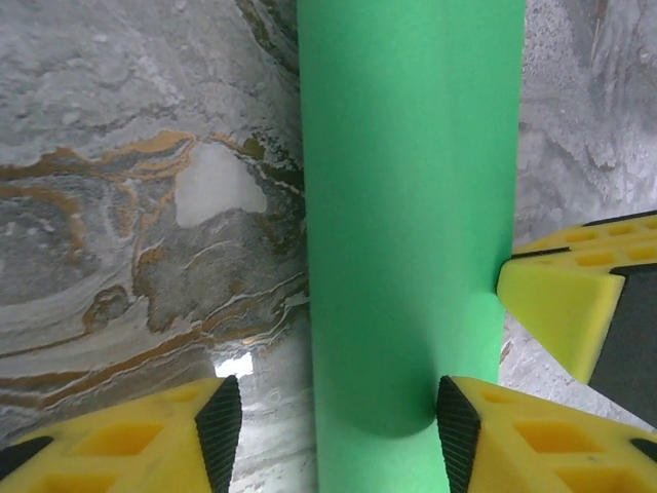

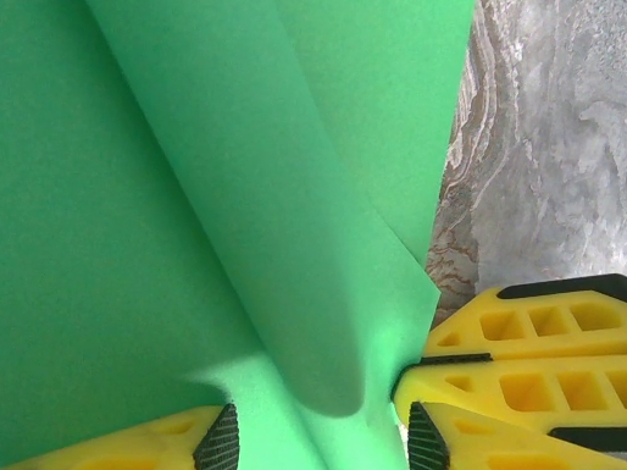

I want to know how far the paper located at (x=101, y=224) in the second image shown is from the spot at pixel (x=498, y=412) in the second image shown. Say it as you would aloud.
Nine centimetres.

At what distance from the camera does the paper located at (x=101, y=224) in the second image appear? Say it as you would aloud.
Six centimetres.

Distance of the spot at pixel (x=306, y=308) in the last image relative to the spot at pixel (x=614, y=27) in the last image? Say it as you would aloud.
Fifteen centimetres.

